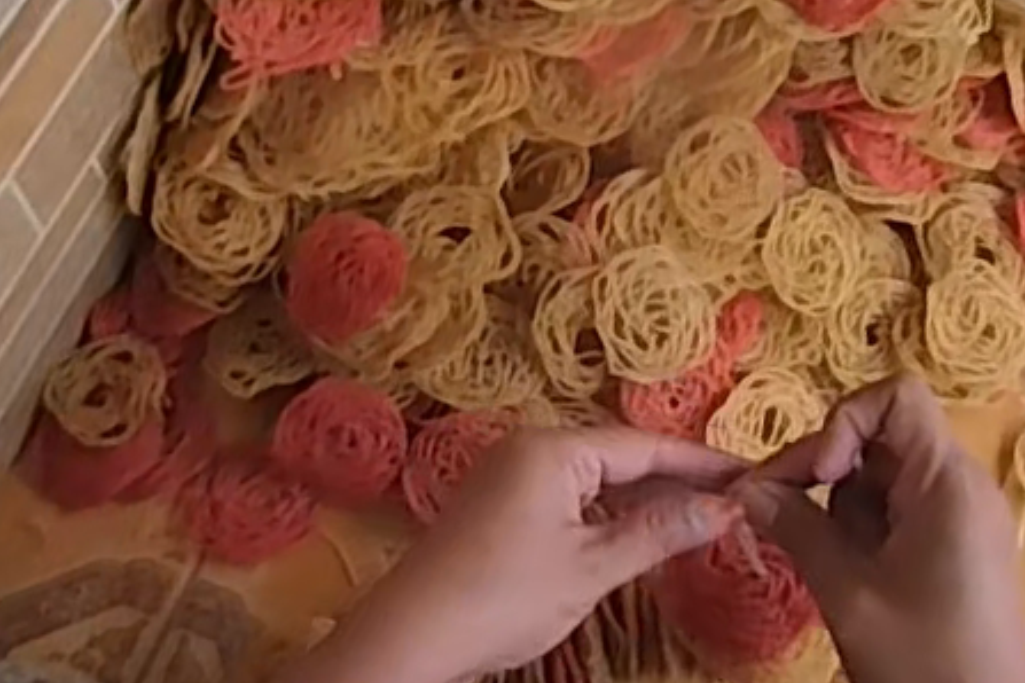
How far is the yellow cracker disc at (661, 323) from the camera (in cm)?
61.4
